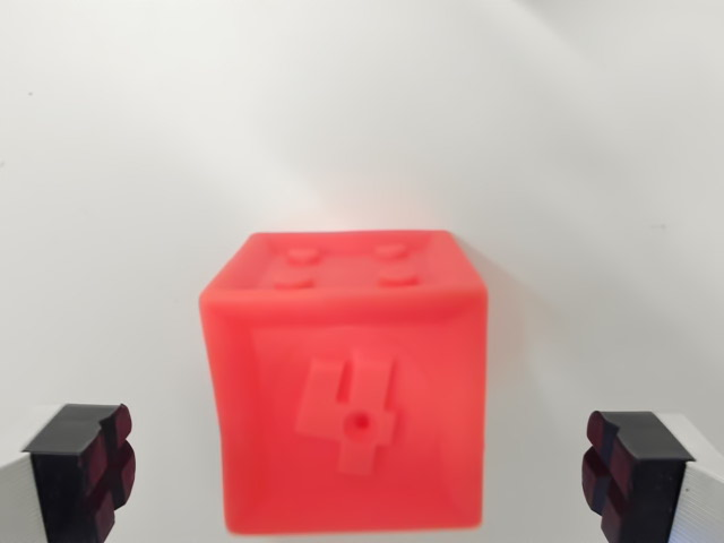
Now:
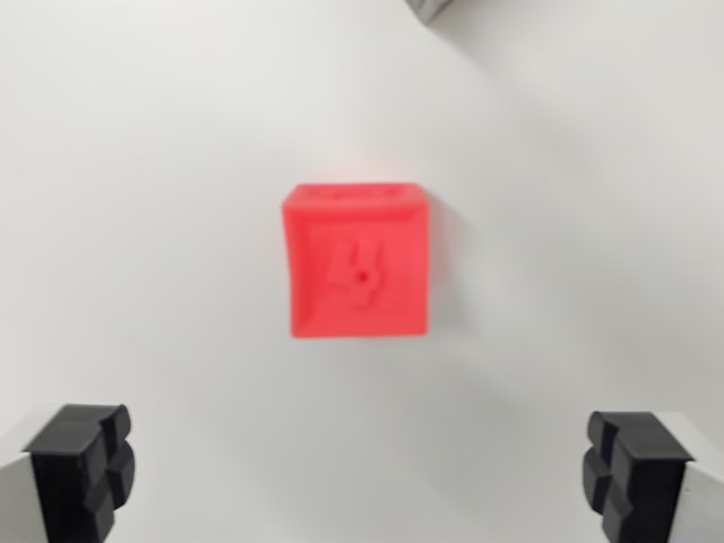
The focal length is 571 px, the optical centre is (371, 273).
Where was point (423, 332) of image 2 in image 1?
[476, 523]
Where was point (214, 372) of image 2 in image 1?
[132, 521]
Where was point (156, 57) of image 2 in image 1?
[6, 22]
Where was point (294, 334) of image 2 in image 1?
[231, 529]
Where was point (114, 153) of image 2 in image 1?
out of view
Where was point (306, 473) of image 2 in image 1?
out of view
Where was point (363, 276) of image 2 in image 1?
[362, 422]
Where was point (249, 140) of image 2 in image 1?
[170, 161]
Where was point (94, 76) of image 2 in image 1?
out of view
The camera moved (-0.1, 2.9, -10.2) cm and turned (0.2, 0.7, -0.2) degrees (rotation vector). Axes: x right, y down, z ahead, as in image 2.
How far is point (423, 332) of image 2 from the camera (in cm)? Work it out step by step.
Same point in image 1: (476, 523)
Lens distortion: small
Corrected for the turn = (476, 523) rotated by (-0.2, -0.7, 0.2) degrees = (468, 525)
Shift in y = 525 − 332 = 193 px
Pixels from centre = 525 − 273 = 252 px
Depth = (focal length × move down − pixels from centre × move ahead) ÷ shift = (571 × 2.9 − 252 × (-10.2)) ÷ 193 = (1655.9 − (-2570.4)) ÷ 193 = 4226.3 ÷ 193 = 21.9 cm
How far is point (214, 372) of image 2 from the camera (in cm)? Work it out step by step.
Same point in image 1: (132, 521)
Lens distortion: small
Corrected for the turn = (132, 521) rotated by (-0.2, -0.7, 0.2) degrees = (123, 524)
Shift in y = 524 − 372 = 152 px
Pixels from centre = 524 − 273 = 251 px
Depth = (focal length × move down − pixels from centre × move ahead) ÷ shift = (571 × 2.9 − 251 × (-10.2)) ÷ 152 = (1655.9 − (-2560.2)) ÷ 152 = 4216.1 ÷ 152 = 27.7 cm
